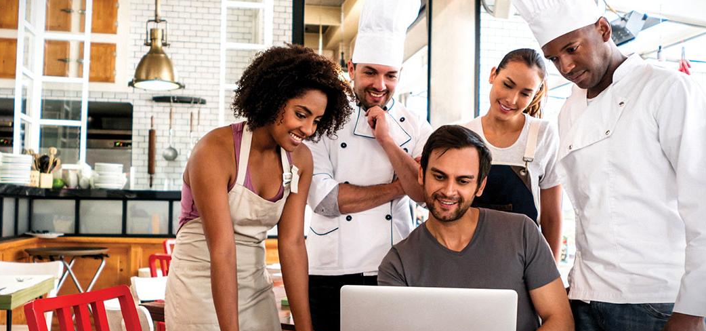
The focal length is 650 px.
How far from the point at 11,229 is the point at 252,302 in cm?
457

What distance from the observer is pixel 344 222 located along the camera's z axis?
7.18 feet

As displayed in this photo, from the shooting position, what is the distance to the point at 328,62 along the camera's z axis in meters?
1.97

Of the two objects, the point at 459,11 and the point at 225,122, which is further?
the point at 225,122

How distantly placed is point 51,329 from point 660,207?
18.9 ft

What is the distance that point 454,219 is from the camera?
1816 mm

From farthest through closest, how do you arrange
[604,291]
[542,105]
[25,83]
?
1. [25,83]
2. [542,105]
3. [604,291]

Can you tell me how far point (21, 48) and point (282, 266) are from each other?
6.03 meters

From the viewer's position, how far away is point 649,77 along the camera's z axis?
1662 mm

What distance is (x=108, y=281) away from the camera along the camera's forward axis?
20.0ft

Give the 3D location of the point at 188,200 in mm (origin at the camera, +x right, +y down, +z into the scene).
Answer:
(-491, 104, 1937)

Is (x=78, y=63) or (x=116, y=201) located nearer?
(x=116, y=201)

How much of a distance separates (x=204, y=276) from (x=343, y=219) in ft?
1.67

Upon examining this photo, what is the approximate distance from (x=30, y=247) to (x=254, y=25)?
3.38m

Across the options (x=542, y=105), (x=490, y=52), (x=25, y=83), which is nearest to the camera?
(x=542, y=105)

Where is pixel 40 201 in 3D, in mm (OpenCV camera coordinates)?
(-2944, 335, 6119)

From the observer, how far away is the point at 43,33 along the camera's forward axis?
7478 millimetres

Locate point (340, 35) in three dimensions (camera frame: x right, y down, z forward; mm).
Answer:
(-229, -2378, 11864)

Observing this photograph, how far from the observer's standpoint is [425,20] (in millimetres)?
7975

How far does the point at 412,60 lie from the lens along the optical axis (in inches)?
400

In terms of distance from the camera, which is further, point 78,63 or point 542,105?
point 78,63

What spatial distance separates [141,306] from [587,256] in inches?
81.4

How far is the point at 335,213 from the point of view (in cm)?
216
